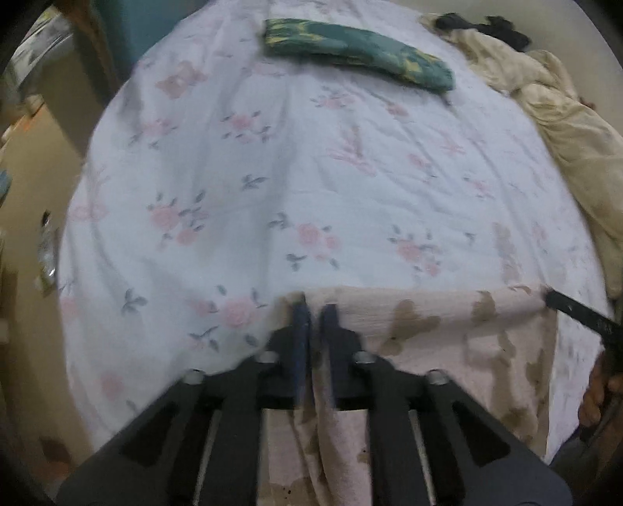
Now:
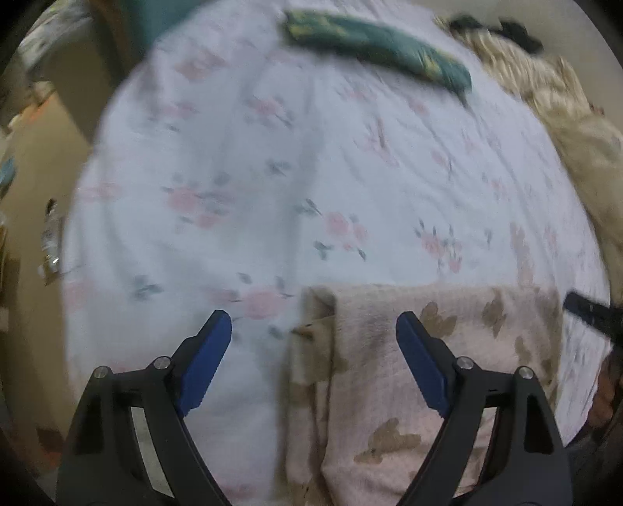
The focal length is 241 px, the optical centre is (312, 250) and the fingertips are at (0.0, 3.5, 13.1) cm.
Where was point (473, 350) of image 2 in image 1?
[449, 354]
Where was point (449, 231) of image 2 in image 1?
[427, 236]
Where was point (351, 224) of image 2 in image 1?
[323, 234]
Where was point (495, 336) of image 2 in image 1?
[474, 339]
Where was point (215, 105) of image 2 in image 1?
[193, 121]
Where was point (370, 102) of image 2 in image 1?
[347, 110]
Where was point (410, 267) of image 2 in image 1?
[384, 273]
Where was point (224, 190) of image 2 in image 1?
[201, 206]
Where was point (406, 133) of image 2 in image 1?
[384, 139]
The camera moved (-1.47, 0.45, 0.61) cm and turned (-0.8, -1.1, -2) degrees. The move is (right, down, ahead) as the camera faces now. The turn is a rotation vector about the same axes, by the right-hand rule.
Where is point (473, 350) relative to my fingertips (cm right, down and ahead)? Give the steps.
In image 1: (449, 354)
Lens distortion: too large to triangulate
Depth ~ 13.6 cm
Right of the camera ~ 11.9 cm
Down from the camera ~ 7.4 cm
From the fingertips = (right, down, depth) - fingertips = (11.9, 7.4, 13.6) - (0.0, 3.5, 13.1) = (11.9, 3.9, 0.5) cm
If I closed now, would that point be between the fingertips? no
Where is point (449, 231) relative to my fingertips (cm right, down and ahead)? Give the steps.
In image 1: (427, 236)
Lens distortion: too large to triangulate
Depth ~ 18.1 cm
Right of the camera ~ 11.7 cm
Down from the camera ~ -1.6 cm
From the fingertips = (right, down, depth) - fingertips = (11.7, -1.6, 18.1) - (0.0, 3.5, 13.1) = (11.7, -5.1, 5.0) cm
If I closed now, would that point be between the fingertips? no
